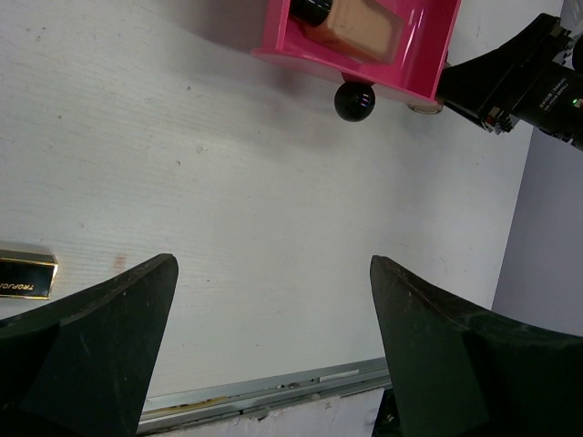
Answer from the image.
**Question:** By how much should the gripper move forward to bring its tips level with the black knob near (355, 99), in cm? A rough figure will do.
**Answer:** 15 centimeters.

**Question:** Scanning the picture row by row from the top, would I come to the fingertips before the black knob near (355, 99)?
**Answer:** No.

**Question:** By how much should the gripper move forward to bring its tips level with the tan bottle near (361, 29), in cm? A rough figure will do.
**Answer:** 17 centimeters.

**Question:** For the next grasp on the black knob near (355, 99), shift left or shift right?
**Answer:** Right.

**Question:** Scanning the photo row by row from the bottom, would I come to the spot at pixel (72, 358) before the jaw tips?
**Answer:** Yes.

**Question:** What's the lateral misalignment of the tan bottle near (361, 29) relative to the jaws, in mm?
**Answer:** Right by 55 millimeters.

